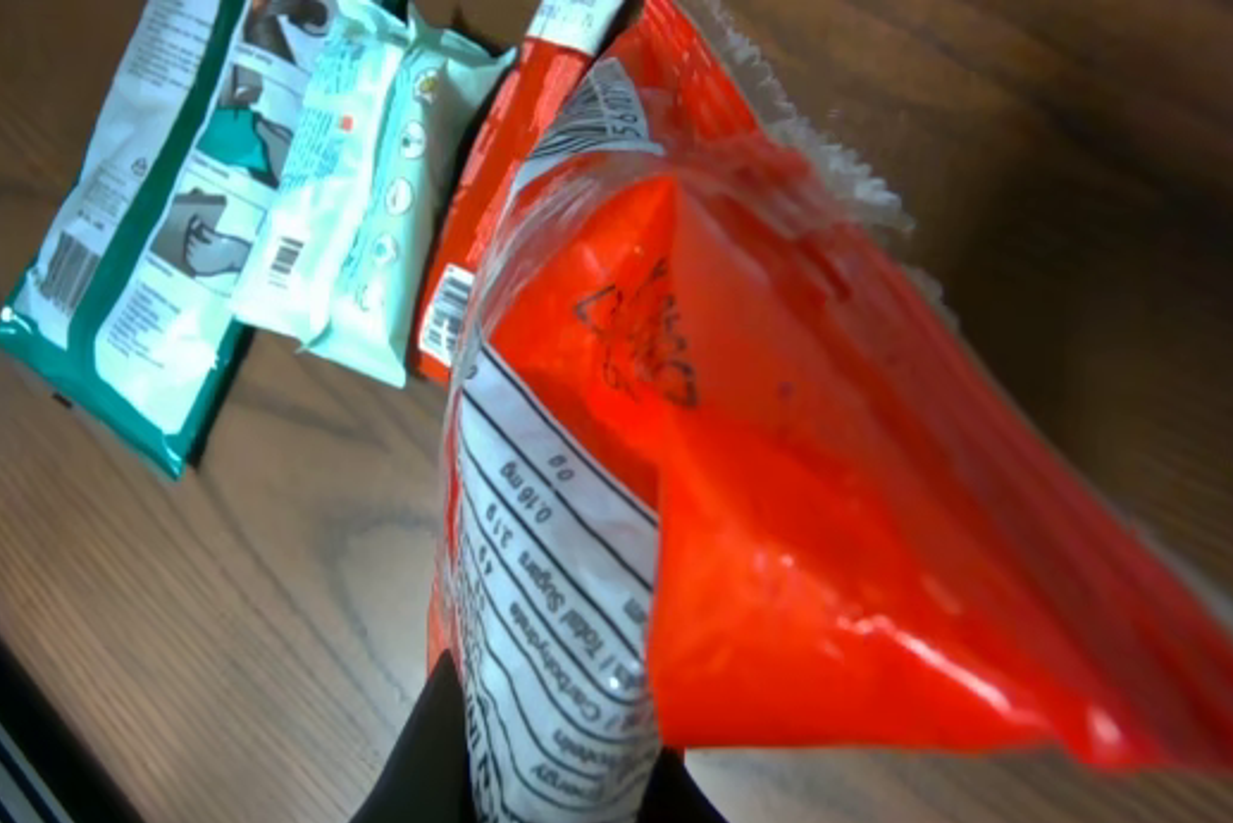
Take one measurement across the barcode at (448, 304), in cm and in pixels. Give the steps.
Real span ≈ 3.2 cm
Edge pixels: (433, 357), (459, 267)
Apparent span = √((459 - 433)² + (357 - 267)²) = 94 px
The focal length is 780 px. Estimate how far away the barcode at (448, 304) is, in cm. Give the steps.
Distance from the camera = focal length · real span / apparent span = 780 · 3.2 / 94 = 26.6 cm
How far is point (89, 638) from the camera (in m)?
0.350
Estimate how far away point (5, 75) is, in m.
0.405
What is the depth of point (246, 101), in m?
0.309
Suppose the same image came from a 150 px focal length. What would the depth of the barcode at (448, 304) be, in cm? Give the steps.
Distance from the camera = focal length · real span / apparent span = 150 · 3.2 / 94 = 5.1 cm
